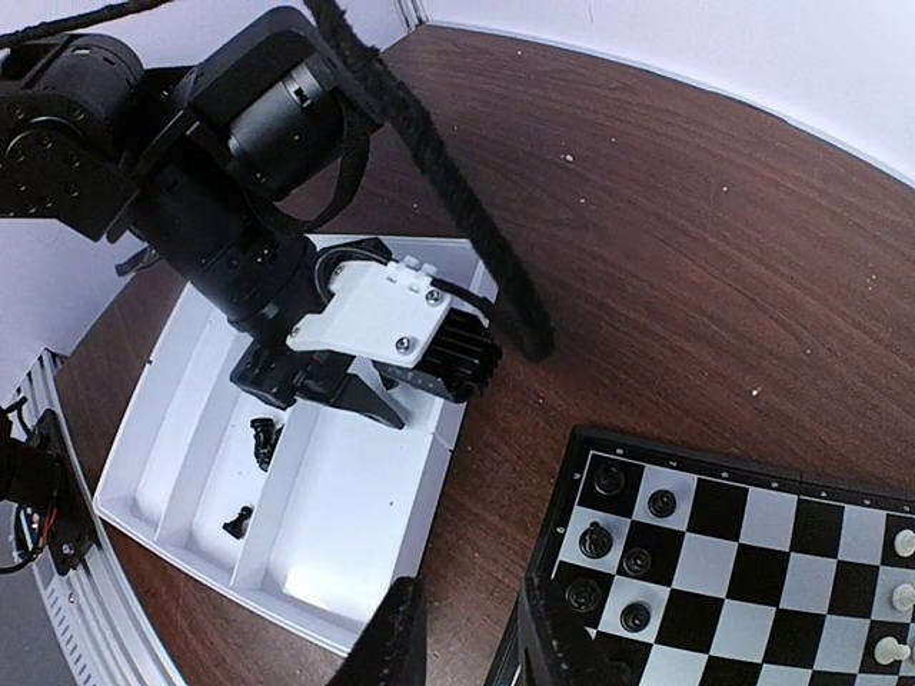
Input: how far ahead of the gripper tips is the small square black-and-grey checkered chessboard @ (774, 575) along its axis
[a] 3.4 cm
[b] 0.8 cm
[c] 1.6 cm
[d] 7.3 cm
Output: [d] 7.3 cm
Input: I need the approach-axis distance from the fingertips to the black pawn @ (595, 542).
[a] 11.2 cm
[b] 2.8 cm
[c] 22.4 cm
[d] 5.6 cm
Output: [a] 11.2 cm
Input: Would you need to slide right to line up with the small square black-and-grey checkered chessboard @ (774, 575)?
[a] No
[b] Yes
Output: [b] Yes
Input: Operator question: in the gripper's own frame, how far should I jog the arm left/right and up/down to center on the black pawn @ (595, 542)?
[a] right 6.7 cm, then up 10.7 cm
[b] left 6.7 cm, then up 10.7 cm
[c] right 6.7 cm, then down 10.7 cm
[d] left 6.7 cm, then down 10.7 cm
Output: [c] right 6.7 cm, then down 10.7 cm
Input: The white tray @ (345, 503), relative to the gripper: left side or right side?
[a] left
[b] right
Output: [a] left
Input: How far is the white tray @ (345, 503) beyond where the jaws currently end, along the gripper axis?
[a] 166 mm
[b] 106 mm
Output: [a] 166 mm
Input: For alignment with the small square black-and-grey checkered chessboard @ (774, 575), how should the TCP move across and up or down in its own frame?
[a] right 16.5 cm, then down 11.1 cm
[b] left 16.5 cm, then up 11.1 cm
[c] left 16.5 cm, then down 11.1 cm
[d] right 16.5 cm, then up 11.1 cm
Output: [a] right 16.5 cm, then down 11.1 cm
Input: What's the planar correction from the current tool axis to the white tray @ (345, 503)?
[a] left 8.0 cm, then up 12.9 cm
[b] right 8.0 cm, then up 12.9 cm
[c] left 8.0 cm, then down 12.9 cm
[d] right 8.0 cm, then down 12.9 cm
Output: [c] left 8.0 cm, then down 12.9 cm
